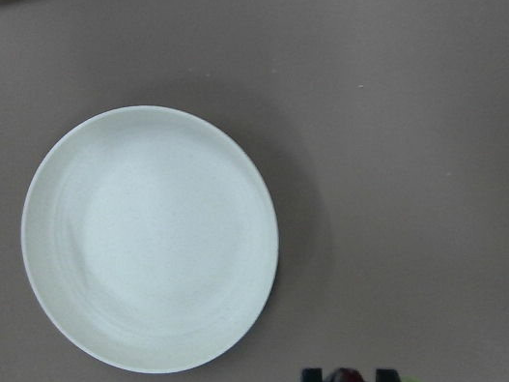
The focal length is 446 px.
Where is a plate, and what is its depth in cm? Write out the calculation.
Position in the image: (151, 238)
Edges: (20, 240), (278, 240)
Apparent span = 278 - 20 = 258 px
Real span: about 20.4 cm
Distance = focal length * real span / apparent span = 446 * 20.4 / 258 = 35.3 cm
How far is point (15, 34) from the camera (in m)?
0.36
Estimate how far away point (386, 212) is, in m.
0.34
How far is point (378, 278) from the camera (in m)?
0.34
